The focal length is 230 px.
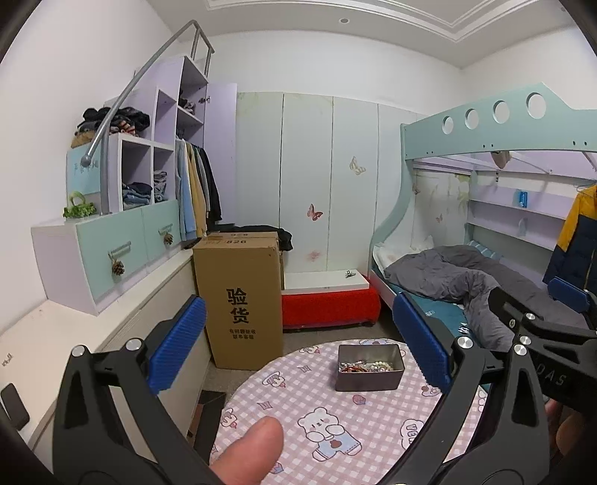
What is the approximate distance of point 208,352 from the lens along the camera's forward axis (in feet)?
3.955

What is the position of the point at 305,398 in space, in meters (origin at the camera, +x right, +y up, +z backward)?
(0.010, -0.350, -0.388)

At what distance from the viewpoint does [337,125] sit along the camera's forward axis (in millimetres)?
1678

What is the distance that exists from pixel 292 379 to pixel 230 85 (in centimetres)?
183.8

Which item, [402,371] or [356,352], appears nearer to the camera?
[402,371]

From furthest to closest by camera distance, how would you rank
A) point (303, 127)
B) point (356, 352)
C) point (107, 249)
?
point (303, 127)
point (107, 249)
point (356, 352)

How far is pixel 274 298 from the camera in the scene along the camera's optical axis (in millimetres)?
1165

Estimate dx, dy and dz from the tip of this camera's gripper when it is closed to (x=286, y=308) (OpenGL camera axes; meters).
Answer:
(-0.097, -0.514, -1.421)

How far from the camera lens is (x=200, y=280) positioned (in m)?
1.094

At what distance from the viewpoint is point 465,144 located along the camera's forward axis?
993mm

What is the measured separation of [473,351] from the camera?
5.5 cm

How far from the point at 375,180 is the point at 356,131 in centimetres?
42.9

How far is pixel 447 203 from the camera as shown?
1.884 metres

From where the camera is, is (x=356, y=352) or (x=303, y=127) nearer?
(x=356, y=352)

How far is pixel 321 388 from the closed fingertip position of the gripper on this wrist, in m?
0.424

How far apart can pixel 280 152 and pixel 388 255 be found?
118.6cm

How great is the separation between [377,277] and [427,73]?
2.051 meters

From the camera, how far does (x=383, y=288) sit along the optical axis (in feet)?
5.343

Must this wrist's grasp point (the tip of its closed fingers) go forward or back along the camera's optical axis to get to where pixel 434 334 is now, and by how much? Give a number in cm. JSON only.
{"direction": "back", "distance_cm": 5.9}

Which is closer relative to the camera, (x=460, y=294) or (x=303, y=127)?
(x=460, y=294)

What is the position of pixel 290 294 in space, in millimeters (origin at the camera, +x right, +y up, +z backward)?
(-69, -449, -1573)

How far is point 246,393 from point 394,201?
1.811m

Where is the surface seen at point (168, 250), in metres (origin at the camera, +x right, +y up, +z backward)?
(-0.667, -0.102, -1.025)

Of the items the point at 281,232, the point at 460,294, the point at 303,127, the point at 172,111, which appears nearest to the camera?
the point at 172,111

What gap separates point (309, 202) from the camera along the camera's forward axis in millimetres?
1785

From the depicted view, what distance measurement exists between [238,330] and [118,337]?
0.787 meters

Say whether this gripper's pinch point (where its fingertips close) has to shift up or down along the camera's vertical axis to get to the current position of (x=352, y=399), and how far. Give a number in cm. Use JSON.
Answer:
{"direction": "down", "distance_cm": 31.9}
